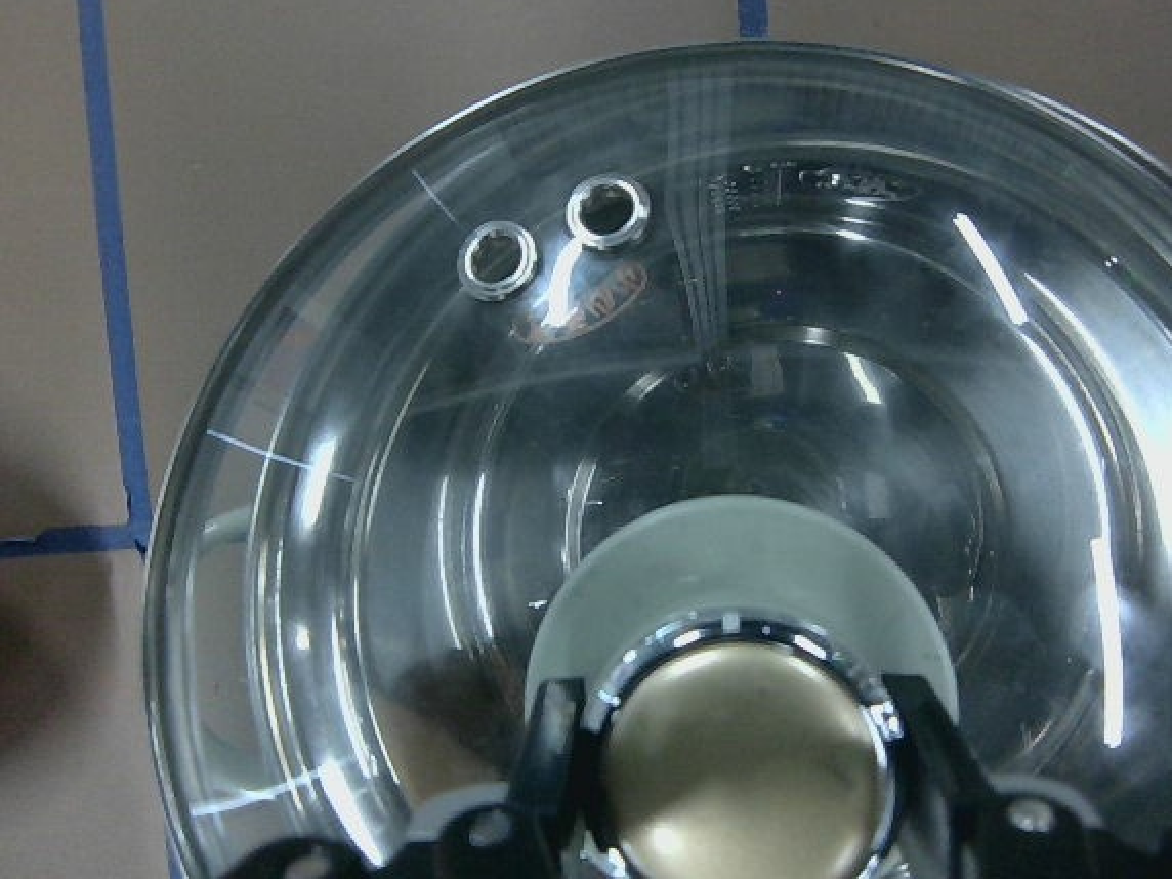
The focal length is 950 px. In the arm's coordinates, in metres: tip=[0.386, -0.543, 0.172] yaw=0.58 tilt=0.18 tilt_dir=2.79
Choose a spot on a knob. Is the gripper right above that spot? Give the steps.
Knob: at (740, 759)
Going straight down, the gripper lands at: (729, 730)
Error right in the picture ≈ 0.003 m
Error up in the picture ≈ 0.004 m
Picture right, in the arm's axes = (cos(yaw), sin(yaw)) = (cos(0.58), sin(0.58)) = (0.836, 0.548)
Picture up, in the arm's axes = (-sin(yaw), cos(yaw)) = (-0.548, 0.836)
Move = error right × picture right + error up × picture up = 0.003 × (0.836, 0.548) + 0.004 × (-0.548, 0.836) = (0.000, 0.005) m
Goal = tip + move = (0.386, -0.543) + (0.000, 0.005) = (0.386, -0.538) m
Length of the move = √(0.000² + 0.005²) = 0.005 m
Lined up (within 0.02 m)? 0.005 < 0.02, so yes
